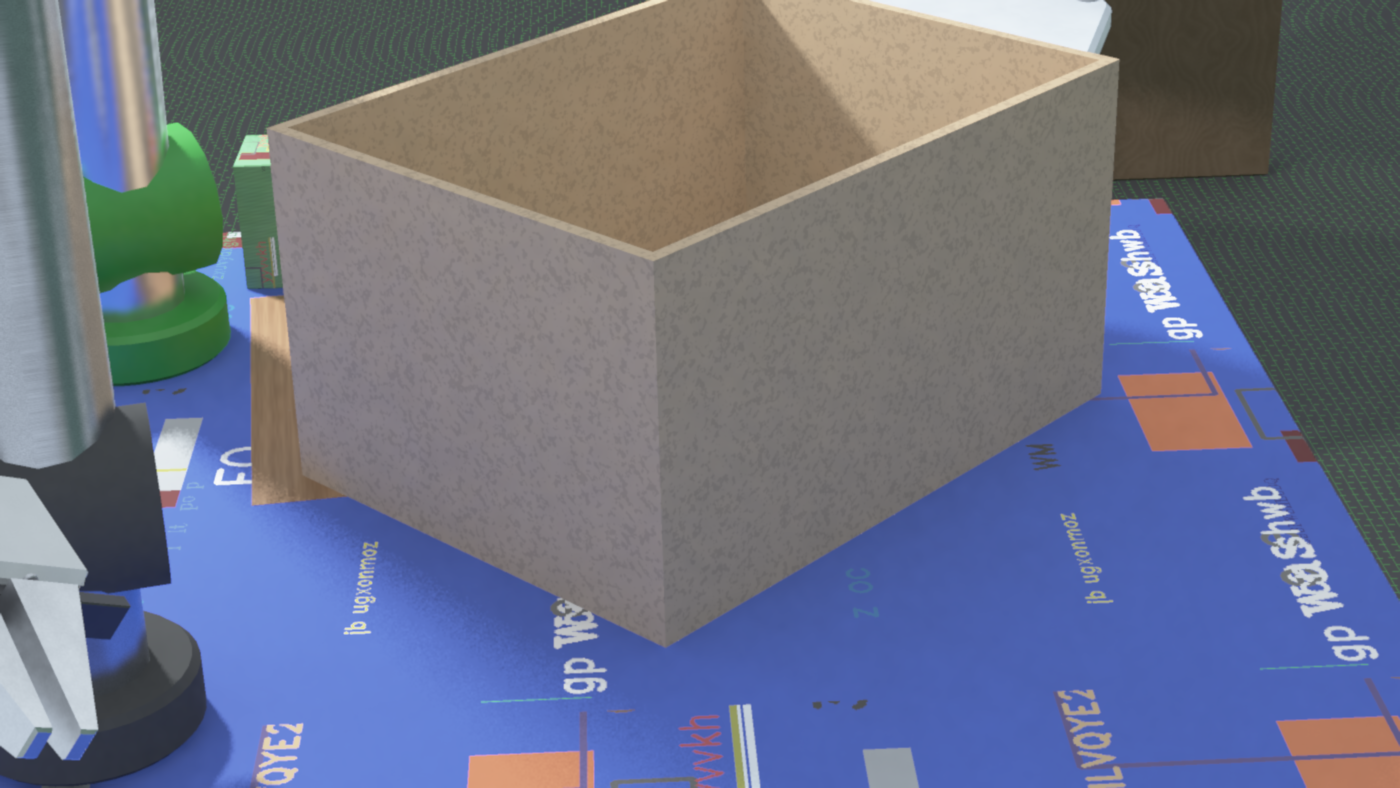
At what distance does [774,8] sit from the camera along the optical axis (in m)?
1.627

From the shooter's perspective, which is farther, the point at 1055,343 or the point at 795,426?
the point at 1055,343

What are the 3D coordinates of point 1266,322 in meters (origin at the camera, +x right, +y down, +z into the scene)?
(0.715, -0.090, 3.115)

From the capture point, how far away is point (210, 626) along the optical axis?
4.351 ft

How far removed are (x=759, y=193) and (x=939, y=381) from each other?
1.056 feet

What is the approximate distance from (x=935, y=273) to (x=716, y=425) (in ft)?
0.606

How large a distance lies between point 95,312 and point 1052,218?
578 mm

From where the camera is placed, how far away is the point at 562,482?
1.309 metres

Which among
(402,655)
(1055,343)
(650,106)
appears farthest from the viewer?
(650,106)

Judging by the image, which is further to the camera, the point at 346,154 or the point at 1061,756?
the point at 346,154

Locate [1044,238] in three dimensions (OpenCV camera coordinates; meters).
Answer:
(0.203, -0.092, 1.457)

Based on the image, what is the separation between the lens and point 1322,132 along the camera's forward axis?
373.2 cm

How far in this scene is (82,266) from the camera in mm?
1151

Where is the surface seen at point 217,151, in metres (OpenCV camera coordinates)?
(-0.735, -0.370, 3.761)

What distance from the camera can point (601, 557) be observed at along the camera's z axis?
1308 millimetres

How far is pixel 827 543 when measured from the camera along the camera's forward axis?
1.380 metres

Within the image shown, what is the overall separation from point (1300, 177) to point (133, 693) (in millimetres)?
2664

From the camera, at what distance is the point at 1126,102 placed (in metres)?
3.514

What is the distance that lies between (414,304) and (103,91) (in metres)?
0.317

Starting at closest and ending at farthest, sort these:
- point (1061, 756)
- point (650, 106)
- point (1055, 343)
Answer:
point (1061, 756), point (1055, 343), point (650, 106)

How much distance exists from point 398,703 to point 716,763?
0.563ft

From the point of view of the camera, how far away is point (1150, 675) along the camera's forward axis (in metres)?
1.263

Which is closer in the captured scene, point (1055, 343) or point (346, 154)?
point (346, 154)
